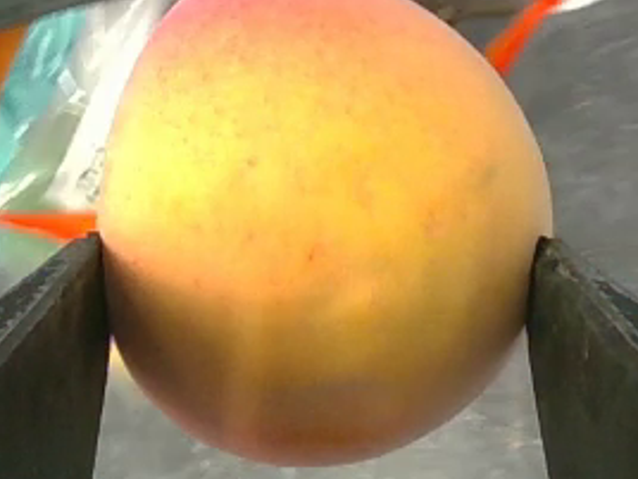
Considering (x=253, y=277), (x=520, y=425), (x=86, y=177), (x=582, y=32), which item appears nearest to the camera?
(x=253, y=277)

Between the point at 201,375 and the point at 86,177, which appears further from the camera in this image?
the point at 86,177

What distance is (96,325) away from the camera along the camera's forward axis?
0.430 ft

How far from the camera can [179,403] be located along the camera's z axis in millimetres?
141

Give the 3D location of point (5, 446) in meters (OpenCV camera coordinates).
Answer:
(-0.032, 0.021, 0.097)

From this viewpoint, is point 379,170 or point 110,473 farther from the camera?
point 110,473

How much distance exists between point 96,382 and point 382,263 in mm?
43

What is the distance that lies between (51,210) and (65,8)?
62mm

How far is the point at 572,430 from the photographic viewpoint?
12.1 cm

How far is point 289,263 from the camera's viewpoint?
5.03 inches

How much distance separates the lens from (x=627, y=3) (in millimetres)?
358

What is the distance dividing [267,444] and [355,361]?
2.1cm

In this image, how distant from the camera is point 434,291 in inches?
5.14

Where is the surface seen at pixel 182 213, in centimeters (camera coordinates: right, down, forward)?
(-1.9, -0.4, 13.0)

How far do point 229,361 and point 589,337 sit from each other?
0.05m

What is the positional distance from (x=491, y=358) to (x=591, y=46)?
25.0 centimetres

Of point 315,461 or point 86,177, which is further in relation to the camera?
point 86,177

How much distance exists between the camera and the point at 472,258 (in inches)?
5.23

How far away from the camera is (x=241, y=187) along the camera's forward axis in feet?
0.42

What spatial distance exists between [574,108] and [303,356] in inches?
9.98

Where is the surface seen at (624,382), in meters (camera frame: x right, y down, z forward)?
(0.032, 0.015, 0.099)

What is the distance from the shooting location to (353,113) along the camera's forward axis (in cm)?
13.0

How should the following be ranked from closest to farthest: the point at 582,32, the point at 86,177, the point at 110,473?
the point at 86,177 → the point at 582,32 → the point at 110,473
